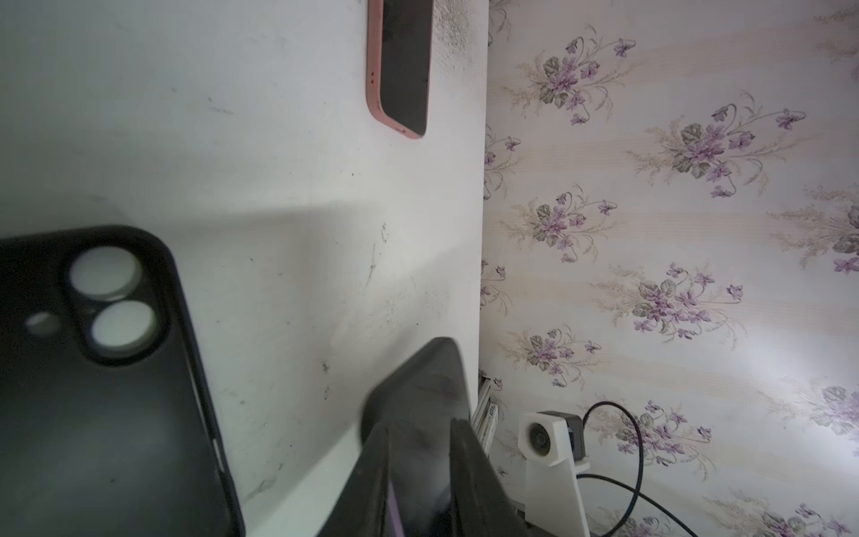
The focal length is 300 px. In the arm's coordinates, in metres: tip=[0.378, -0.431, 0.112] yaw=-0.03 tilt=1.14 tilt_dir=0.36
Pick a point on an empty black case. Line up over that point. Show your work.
Empty black case: at (93, 395)
Spot straight below the gripper: (232, 370)
Error right in the image ≈ -0.045 m
Error up in the image ≈ 0.013 m (as if seen from straight overhead; perspective puts the point's pixel below the landing spot)
Image right, in the arm's axes = (cos(yaw), sin(yaw)) = (cos(-0.03), sin(-0.03)) = (1.000, -0.030)
Image up, in the arm's axes = (-sin(yaw), cos(yaw)) = (0.030, 1.000)
Move = error right * image right + error up * image up = -0.045 * (1.000, -0.030) + 0.013 * (0.030, 1.000) = (-0.045, 0.014) m
New position = tip + move = (0.378, -0.431) + (-0.045, 0.014) = (0.333, -0.417) m
Distance to move = sqrt((-0.045)^2 + 0.014^2) = 0.047 m
Already lined up (within 0.02 m)? 0.047 >= 0.02, so no
